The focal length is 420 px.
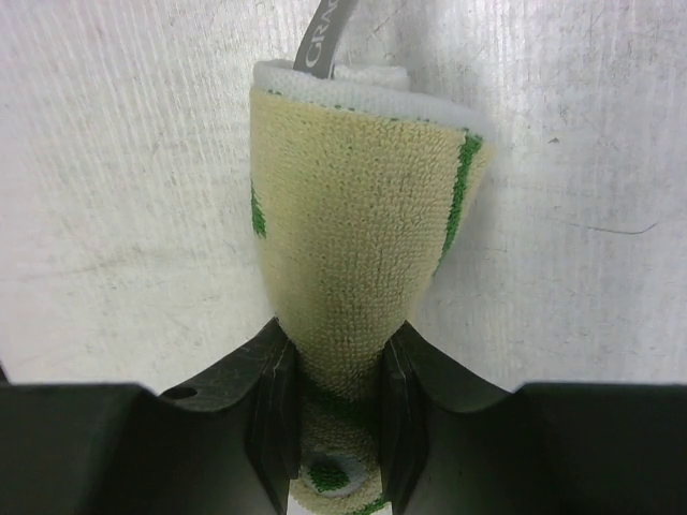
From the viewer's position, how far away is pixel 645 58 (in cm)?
11.9

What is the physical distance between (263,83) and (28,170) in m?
0.14

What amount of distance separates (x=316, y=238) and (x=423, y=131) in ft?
0.10

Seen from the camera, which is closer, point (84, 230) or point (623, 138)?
point (623, 138)

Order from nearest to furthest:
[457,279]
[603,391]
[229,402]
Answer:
[603,391]
[229,402]
[457,279]

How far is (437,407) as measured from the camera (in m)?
0.06

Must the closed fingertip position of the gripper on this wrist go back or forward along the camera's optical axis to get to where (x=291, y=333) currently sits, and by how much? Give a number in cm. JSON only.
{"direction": "back", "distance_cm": 4.3}

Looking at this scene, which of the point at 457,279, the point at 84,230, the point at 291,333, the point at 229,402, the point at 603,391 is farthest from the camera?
the point at 84,230

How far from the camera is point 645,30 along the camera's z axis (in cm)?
11.6

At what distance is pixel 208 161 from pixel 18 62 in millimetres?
81

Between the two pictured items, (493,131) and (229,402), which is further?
(493,131)

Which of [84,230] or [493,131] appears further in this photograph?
[84,230]

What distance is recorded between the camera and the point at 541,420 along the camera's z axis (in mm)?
32

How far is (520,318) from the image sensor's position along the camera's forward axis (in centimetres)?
15.5

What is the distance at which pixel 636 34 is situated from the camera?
117 millimetres

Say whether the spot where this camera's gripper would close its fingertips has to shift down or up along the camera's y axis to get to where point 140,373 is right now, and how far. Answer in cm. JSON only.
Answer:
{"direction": "down", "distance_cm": 3.9}

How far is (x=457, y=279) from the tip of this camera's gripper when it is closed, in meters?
0.05

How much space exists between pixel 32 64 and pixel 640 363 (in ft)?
0.82

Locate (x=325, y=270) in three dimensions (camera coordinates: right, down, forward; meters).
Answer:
(-0.003, 0.003, 0.095)

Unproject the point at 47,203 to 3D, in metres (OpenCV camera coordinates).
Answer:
(-0.125, -0.023, 0.178)

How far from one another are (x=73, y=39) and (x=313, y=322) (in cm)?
13.8

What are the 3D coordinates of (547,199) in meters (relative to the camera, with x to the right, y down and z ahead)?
(0.068, -0.019, 0.138)

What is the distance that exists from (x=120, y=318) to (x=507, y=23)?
19.3cm

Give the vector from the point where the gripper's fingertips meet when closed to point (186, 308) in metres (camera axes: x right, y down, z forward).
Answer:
(-0.065, 0.004, 0.035)

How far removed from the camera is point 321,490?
0.12 m

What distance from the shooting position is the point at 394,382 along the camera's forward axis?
8.4cm

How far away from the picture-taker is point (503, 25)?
0.12 meters
